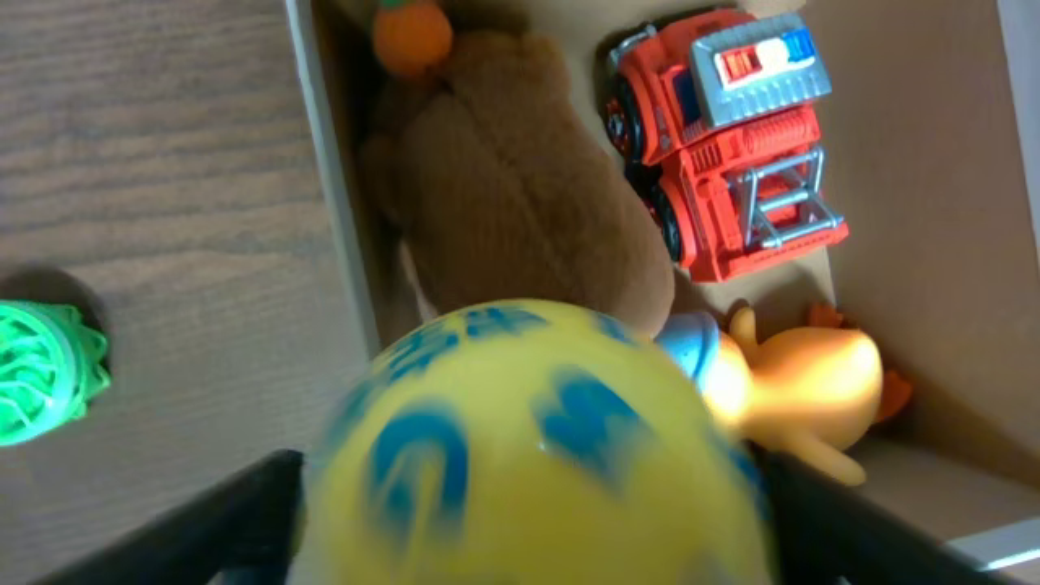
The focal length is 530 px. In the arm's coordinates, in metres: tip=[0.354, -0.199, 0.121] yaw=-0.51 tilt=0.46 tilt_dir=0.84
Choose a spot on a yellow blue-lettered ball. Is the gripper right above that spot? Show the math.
Yellow blue-lettered ball: pixel (528, 462)
Spot straight below the gripper: (518, 479)
Gap right in the picture ≈ -0.001 m
Gap up in the picture ≈ 0.012 m
Picture right, in the arm's axes = (cos(yaw), sin(yaw)) = (cos(-0.51), sin(-0.51)) = (0.873, -0.488)
Picture up, in the arm's axes = (-sin(yaw), cos(yaw)) = (0.488, 0.873)
Move = gap right × picture right + gap up × picture up = -0.001 × (0.873, -0.488) + 0.012 × (0.488, 0.873) = (0.005, 0.011) m
Target = tip + move = (0.354, -0.199) + (0.005, 0.011) = (0.359, -0.188) m
Length of the move = √(0.005² + 0.011²) = 0.012 m
Lined up (within 0.02 m)? 0.012 < 0.02, so yes
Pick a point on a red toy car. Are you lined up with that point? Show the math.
Red toy car: pixel (720, 78)
Spot straight below the gripper: (518, 479)
Gap right in the picture ≈ 0.066 m
Gap up in the picture ≈ 0.099 m
Picture right, in the arm's axes = (cos(yaw), sin(yaw)) = (cos(-0.51), sin(-0.51)) = (0.873, -0.488)
Picture up, in the arm's axes = (-sin(yaw), cos(yaw)) = (0.488, 0.873)
Move = gap right × picture right + gap up × picture up = 0.066 × (0.873, -0.488) + 0.099 × (0.488, 0.873) = (0.106, 0.054) m
Target = tip + move = (0.354, -0.199) + (0.106, 0.054) = (0.460, -0.145) m
Length of the move = √(0.106² + 0.054²) = 0.119 m
Lined up (within 0.02 m)? 0.119 ≥ 0.02, so no
